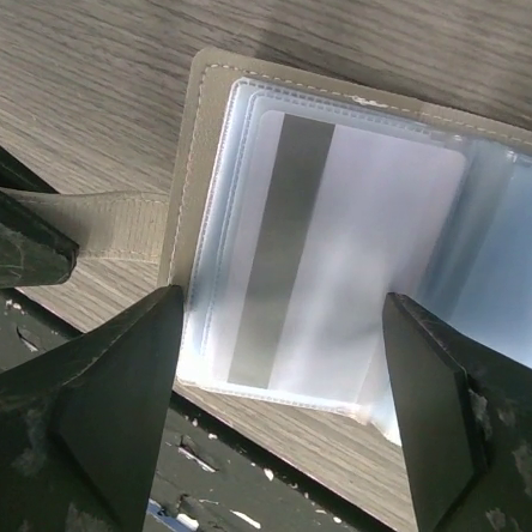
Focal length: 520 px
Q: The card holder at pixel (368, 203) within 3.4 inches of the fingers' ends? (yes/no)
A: yes
